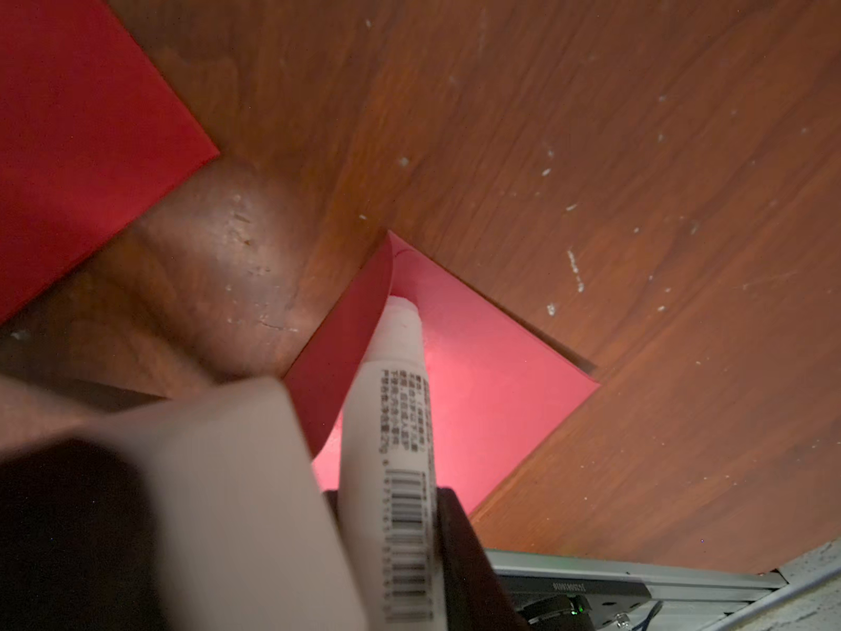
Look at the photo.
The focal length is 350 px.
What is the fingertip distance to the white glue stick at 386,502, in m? 0.023m
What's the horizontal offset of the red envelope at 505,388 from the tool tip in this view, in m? 0.048m to the right
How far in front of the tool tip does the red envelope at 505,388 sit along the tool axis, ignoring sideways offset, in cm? 5.9cm
